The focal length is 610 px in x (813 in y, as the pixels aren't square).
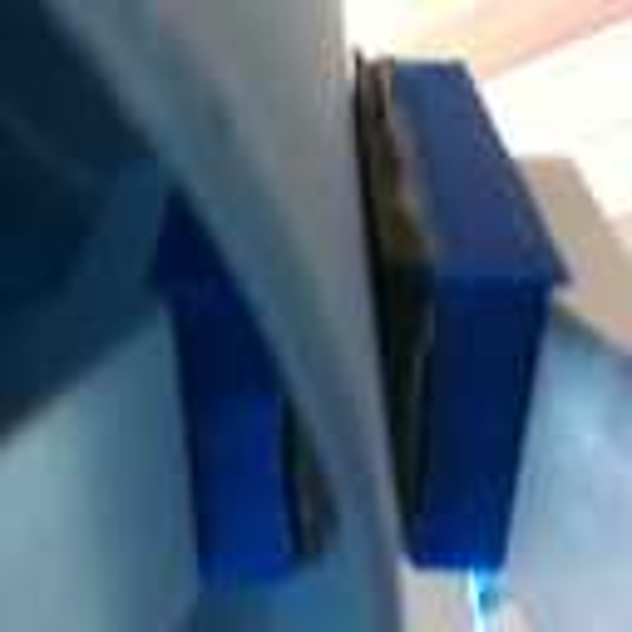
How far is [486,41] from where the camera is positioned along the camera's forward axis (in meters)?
0.24

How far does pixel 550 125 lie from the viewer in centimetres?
26.3

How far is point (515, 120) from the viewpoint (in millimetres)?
261

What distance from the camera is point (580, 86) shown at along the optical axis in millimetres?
254

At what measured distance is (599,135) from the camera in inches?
10.44

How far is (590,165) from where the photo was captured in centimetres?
27.2

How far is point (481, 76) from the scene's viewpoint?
25.1 cm
